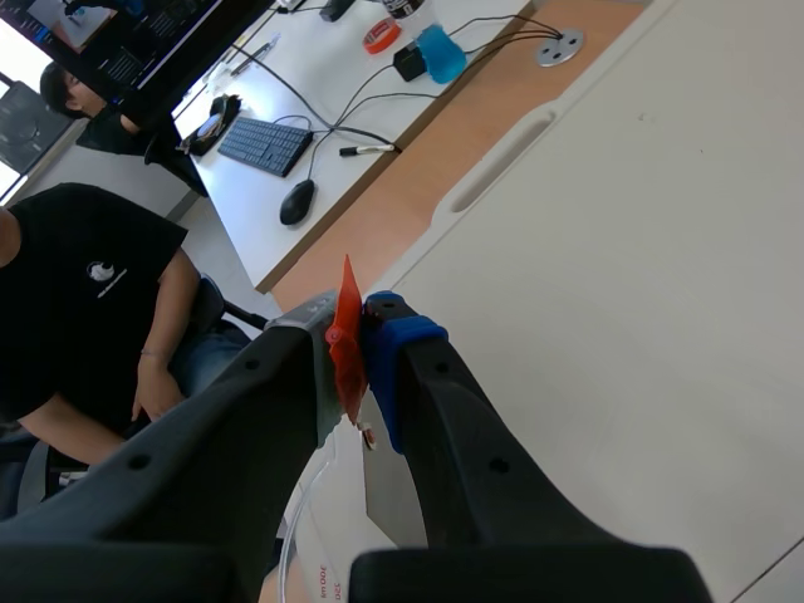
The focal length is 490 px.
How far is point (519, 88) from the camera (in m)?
0.75
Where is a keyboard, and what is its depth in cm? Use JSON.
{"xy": [271, 147], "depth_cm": 109.3}
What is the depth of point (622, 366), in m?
0.25
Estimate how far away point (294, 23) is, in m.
1.48
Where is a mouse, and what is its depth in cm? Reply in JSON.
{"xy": [297, 204], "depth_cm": 89.2}
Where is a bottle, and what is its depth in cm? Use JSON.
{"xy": [445, 59], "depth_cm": 83.7}
